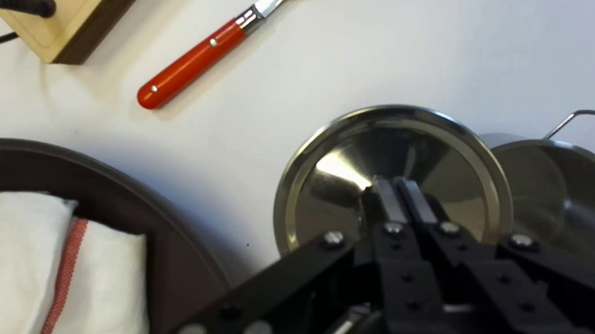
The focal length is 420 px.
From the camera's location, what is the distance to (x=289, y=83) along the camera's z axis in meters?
0.275

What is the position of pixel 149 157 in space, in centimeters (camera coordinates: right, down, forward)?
(-10.5, -0.7, 30.4)

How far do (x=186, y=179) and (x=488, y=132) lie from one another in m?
0.204

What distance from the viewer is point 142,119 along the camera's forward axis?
0.301m

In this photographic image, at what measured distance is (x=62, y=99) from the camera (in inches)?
12.28

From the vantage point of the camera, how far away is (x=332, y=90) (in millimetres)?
270

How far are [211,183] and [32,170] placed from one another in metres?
0.122

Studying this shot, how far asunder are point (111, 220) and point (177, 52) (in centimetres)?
13.1

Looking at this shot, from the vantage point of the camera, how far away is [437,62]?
254 millimetres

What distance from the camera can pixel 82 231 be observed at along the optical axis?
29.3 cm

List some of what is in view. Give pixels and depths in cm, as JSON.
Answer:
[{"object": "fork", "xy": [196, 66], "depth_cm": 27.5}]

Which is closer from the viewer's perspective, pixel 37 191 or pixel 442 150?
pixel 442 150

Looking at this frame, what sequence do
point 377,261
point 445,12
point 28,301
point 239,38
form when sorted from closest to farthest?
point 377,261, point 445,12, point 239,38, point 28,301

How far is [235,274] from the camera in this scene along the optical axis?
0.307m

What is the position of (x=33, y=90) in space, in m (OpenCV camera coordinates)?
(-0.193, -0.056, 0.316)

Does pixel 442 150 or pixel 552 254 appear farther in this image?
pixel 442 150

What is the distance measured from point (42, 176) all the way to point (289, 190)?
0.211m

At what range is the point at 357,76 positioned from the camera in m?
0.265
